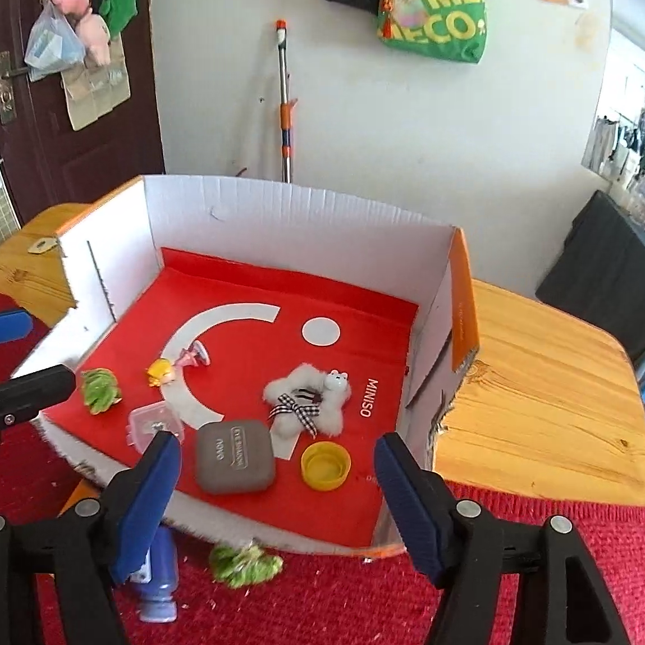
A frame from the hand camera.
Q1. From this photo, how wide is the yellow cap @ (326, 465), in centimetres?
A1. 3.0 cm

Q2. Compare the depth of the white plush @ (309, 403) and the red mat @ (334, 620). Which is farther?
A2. the white plush

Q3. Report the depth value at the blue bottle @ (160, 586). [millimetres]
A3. 146 mm

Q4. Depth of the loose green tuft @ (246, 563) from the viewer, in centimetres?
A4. 15.5 cm

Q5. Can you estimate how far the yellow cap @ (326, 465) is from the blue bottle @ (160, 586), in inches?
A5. 4.8 in

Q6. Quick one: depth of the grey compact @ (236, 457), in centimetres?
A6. 19.5 cm

